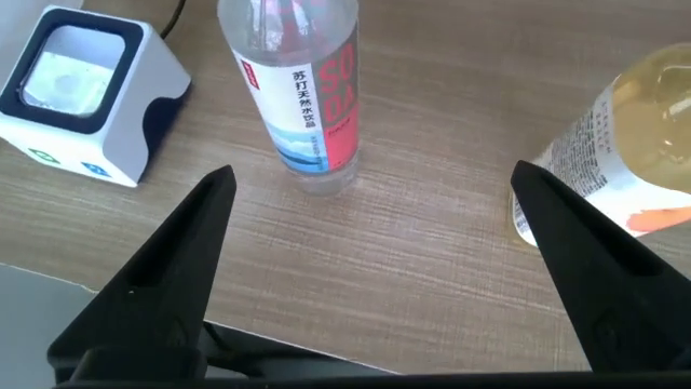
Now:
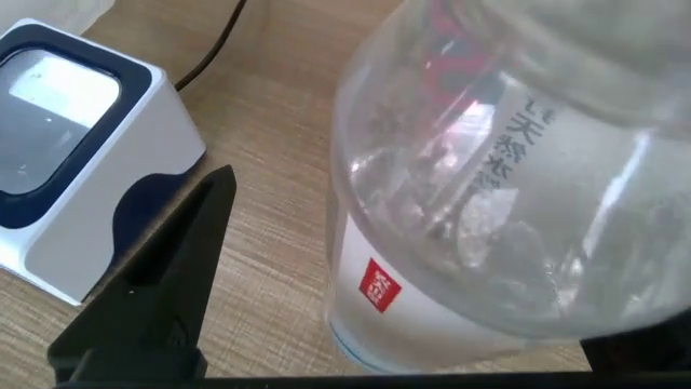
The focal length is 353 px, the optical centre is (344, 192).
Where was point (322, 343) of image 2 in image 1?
[289, 184]
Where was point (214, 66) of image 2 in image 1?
[183, 18]
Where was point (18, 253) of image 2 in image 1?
[98, 146]
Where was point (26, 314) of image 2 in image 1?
[107, 199]
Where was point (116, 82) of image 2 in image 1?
[121, 39]
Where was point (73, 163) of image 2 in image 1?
[111, 92]
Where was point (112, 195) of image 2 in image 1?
[138, 111]
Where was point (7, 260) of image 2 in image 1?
[92, 154]
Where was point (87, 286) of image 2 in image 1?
[138, 173]
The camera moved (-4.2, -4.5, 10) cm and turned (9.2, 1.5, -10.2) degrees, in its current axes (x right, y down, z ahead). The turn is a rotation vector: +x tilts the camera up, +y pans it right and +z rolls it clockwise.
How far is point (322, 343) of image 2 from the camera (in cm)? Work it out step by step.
Match in image 1: (289, 184)
Lens distortion: small
Without the rotation = (289, 184) rotated by (-9.2, -1.5, 10.2) degrees = (276, 230)
Disparity in y = 230 − 343 = -113 px
Pixels from centre = 230 − 192 = 38 px
Depth = (focal length × move down − pixels from centre × move ahead) / disparity = (353 × (-4.5) − 38 × 10) / (-113) = (-1588.5 − 380) / (-113) = -1968.5 / (-113) = 17.4 cm
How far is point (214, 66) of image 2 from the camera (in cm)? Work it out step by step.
Match in image 1: (183, 18)
Lens distortion: small
Without the rotation = (183, 18) rotated by (-9.2, -1.5, 10.2) degrees = (210, 58)
Disparity in y = 58 − 66 = -8 px, too small to triangulate
Depth ≈ 26.0 cm
